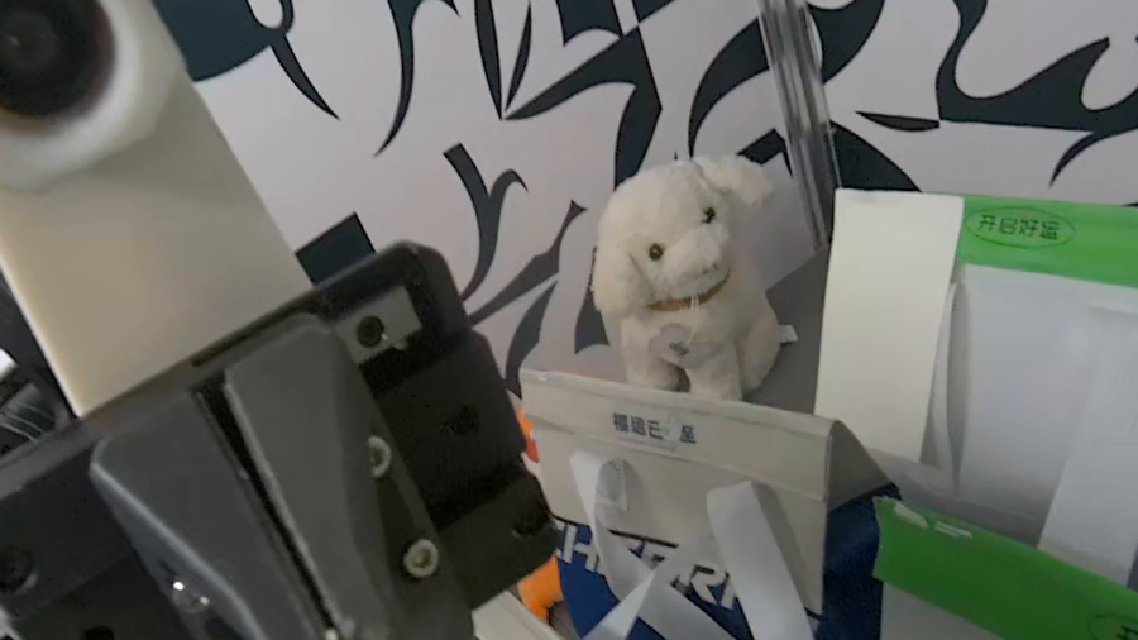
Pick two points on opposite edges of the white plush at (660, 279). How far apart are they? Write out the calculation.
True size: about 15.5 cm
Edge pixels: (592, 282), (756, 277)
Size in pixels = sqrt((756 - 592)^2 + (282 - 277)^2) = 164 px
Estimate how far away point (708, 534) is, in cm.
42.2
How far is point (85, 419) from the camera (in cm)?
15.3
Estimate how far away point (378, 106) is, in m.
0.771
